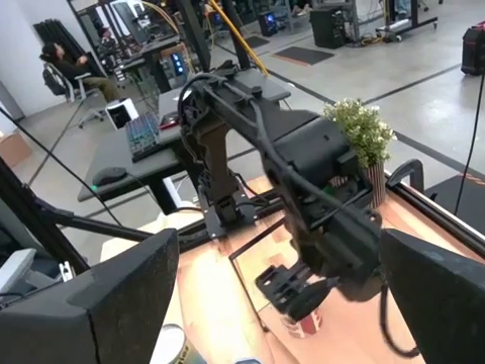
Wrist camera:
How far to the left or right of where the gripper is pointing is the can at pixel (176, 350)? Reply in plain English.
That's 4.7 in to the left.
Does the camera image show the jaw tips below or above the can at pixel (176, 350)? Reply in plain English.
In the camera image, the jaw tips are above the can at pixel (176, 350).
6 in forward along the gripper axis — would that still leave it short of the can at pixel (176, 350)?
Yes
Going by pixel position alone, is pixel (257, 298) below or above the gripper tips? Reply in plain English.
In the image, pixel (257, 298) is below the gripper tips.
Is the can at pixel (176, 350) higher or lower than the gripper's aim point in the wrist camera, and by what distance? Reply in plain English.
A correction of 13.1 in down.
